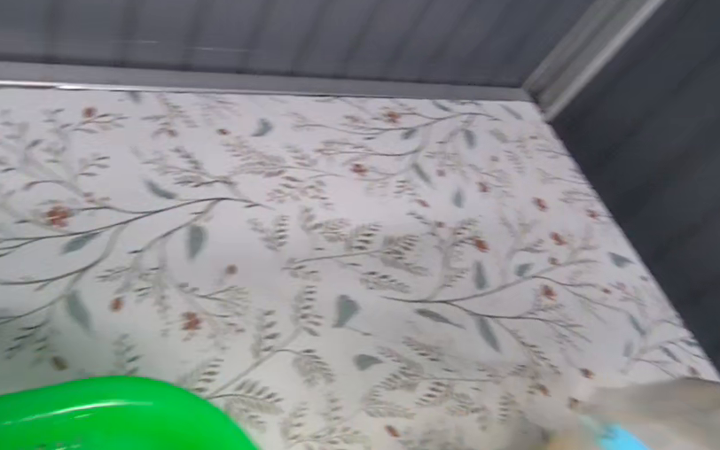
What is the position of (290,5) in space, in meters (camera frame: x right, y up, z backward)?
(-0.065, 0.176, -0.532)

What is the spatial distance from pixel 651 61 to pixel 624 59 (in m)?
0.030

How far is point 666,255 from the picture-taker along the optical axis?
72.7 centimetres

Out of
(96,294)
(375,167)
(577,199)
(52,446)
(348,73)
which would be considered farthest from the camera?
(577,199)

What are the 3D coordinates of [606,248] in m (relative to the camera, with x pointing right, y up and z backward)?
(0.246, -0.026, -0.656)

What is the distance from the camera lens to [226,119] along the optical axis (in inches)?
19.24

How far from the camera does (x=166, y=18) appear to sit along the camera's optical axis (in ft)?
1.573

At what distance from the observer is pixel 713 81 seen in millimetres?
684

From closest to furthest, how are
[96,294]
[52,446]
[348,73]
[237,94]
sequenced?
[52,446] < [96,294] < [237,94] < [348,73]

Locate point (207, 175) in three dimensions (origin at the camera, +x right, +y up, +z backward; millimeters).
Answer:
(-118, 34, -446)

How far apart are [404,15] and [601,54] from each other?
0.288 m

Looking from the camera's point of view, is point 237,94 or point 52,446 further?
point 237,94

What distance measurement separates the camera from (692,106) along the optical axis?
70.0cm

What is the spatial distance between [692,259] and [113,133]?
615 millimetres

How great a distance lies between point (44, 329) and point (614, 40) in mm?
686

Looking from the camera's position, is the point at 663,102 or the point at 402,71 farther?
the point at 663,102

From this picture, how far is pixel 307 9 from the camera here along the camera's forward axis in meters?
0.544

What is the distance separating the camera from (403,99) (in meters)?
0.633

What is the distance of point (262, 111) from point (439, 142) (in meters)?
0.191

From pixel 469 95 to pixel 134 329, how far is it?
0.476 meters

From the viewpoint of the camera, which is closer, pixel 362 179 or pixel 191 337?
pixel 191 337

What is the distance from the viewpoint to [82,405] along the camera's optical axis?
21.6 centimetres

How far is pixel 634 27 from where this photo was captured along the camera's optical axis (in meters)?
0.743
